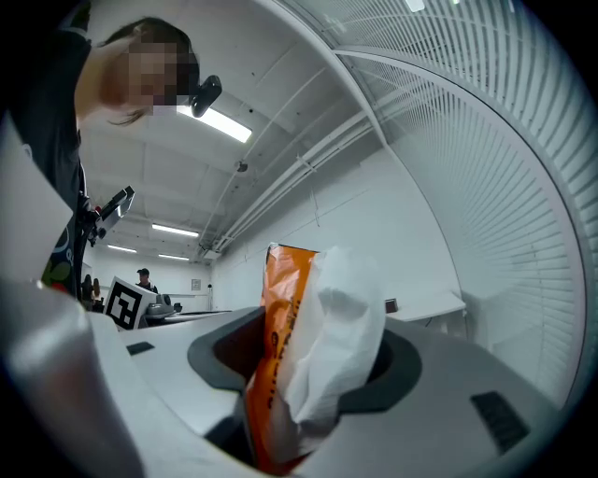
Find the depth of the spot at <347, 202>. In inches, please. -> Around 73 inches.
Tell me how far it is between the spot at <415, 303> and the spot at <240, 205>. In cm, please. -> Around 376 centimeters.
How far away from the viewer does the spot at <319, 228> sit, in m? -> Around 2.15 meters.
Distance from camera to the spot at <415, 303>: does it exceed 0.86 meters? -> Yes.
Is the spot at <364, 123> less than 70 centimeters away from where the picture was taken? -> No.
